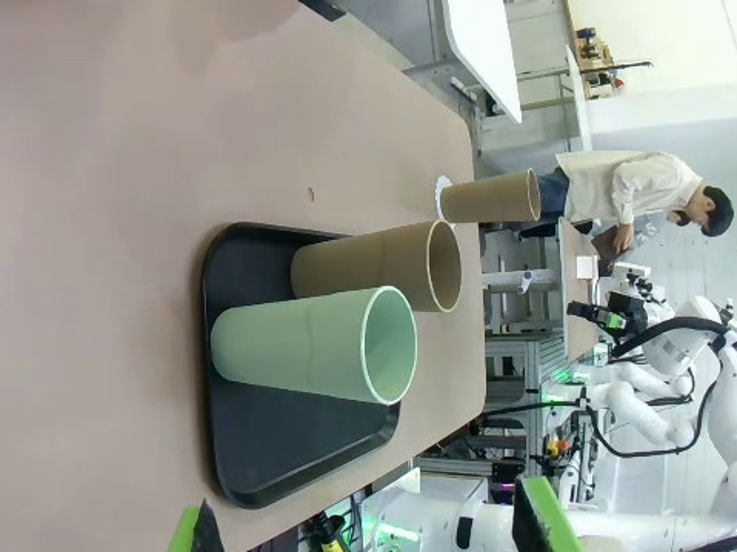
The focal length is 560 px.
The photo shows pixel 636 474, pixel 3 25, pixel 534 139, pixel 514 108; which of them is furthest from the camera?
pixel 534 139

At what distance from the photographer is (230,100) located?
0.502 meters

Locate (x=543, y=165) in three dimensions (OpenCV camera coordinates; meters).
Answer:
(1.385, -0.877, 4.201)

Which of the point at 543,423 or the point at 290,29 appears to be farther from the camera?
the point at 543,423

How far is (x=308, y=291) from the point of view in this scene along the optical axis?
1.812 feet

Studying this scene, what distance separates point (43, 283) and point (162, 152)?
0.499ft

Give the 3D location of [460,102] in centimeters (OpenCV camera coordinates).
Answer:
(64.7, -121.3, 373.0)

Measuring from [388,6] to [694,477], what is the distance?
16.505ft

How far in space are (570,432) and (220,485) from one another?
2572mm

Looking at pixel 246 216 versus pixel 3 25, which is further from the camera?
pixel 246 216

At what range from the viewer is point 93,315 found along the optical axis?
36.2cm

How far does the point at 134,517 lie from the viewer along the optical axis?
0.372 m

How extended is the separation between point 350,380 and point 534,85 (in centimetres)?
414.0

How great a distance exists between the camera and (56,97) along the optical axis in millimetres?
338

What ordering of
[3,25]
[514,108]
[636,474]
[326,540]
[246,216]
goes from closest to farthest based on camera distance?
[3,25] → [246,216] → [326,540] → [514,108] → [636,474]

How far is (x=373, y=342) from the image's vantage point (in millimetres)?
453

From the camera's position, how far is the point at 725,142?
12.150 feet

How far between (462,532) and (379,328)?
24.38 inches

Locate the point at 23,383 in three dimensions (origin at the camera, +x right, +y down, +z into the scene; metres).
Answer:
(-0.223, 0.069, 0.308)

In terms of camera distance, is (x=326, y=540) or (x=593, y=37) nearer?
(x=326, y=540)

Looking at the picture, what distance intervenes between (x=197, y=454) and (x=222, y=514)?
6.5cm

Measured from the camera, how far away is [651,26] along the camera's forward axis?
393.5 centimetres

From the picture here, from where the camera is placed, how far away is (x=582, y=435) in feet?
9.247
